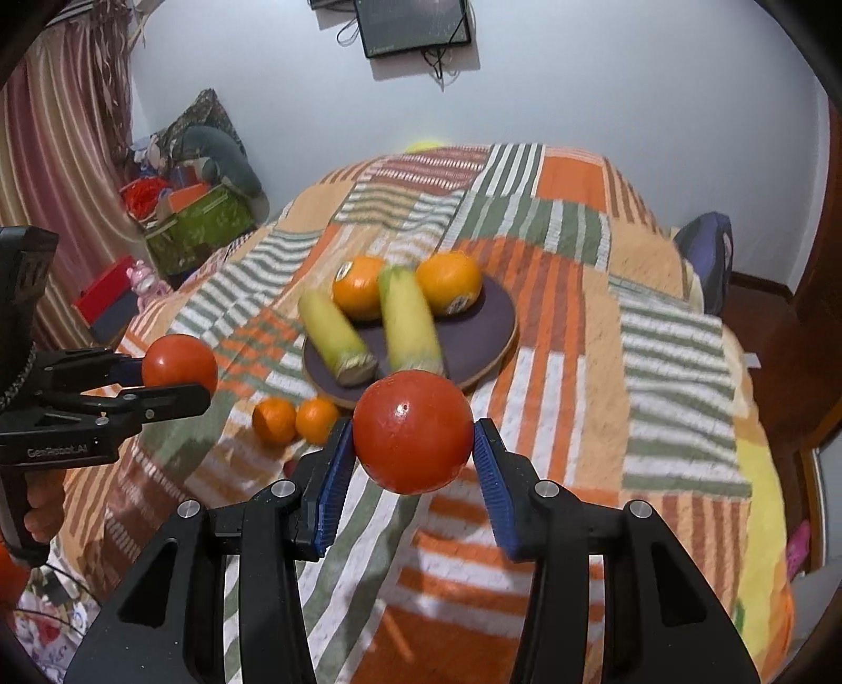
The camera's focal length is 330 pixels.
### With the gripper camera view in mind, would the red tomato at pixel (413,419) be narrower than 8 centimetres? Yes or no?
Yes

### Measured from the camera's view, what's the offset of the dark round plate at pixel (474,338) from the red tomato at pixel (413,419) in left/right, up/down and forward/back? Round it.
Right by 5 centimetres, up by 3 centimetres and forward by 16 centimetres

